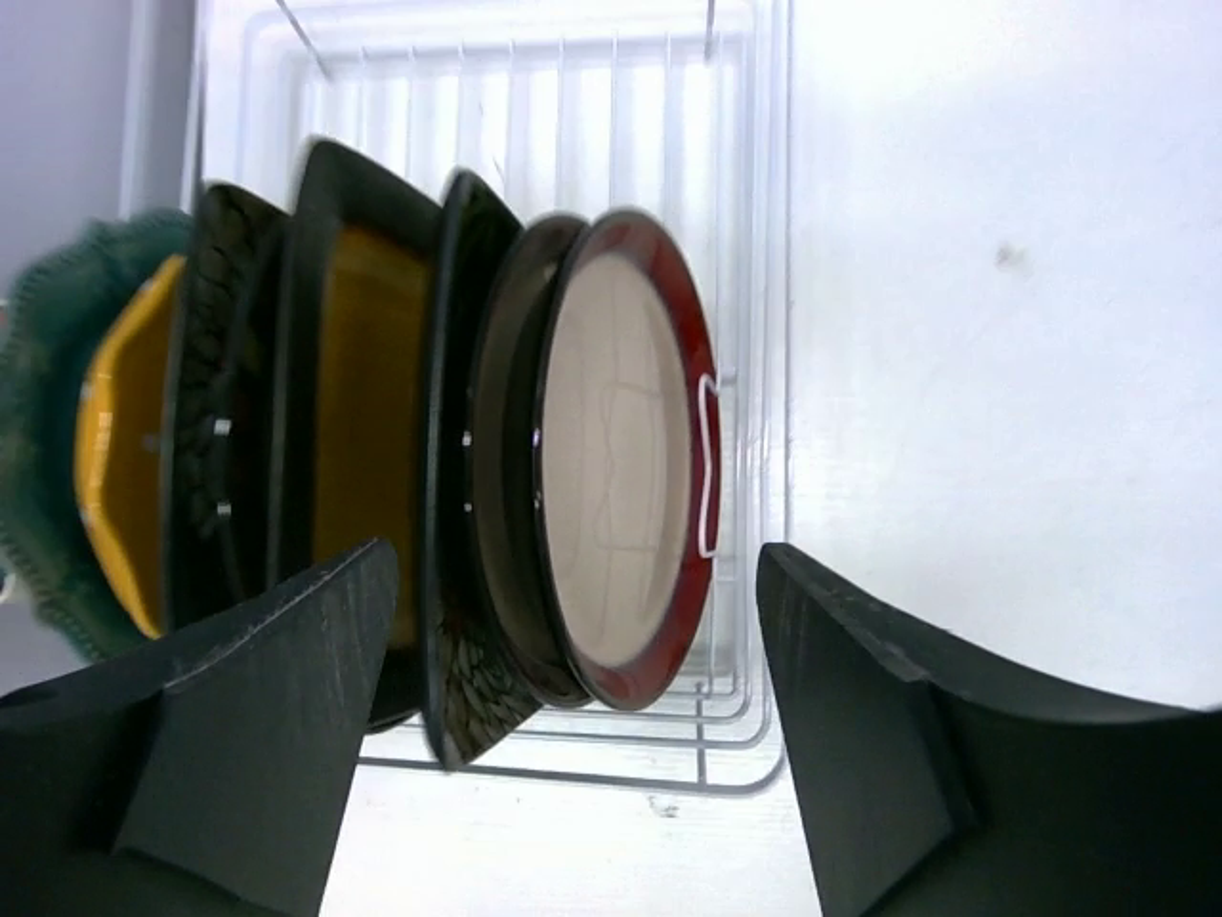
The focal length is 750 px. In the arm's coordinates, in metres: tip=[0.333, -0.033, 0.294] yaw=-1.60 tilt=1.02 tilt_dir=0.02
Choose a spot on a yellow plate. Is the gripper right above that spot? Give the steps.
Yellow plate: pixel (119, 449)
Where the gripper would land: (625, 563)
Error right in the image ≈ -0.172 m
Error up in the image ≈ 0.038 m
Image right, in the arm's axes = (cos(yaw), sin(yaw)) = (cos(-1.60), sin(-1.60)) = (-0.029, -1.000)
Image up, in the arm's axes = (-sin(yaw), cos(yaw)) = (1.000, -0.029)
Move = error right * image right + error up * image up = -0.172 * (-0.029, -1.000) + 0.038 * (1.000, -0.029) = (0.043, 0.171) m
New position = tip + move = (0.333, -0.033) + (0.043, 0.171) = (0.376, 0.138) m
Length of the move = sqrt(0.043^2 + 0.171^2) = 0.176 m
Lined up (within 0.02 m)? 0.176 >= 0.02, so no
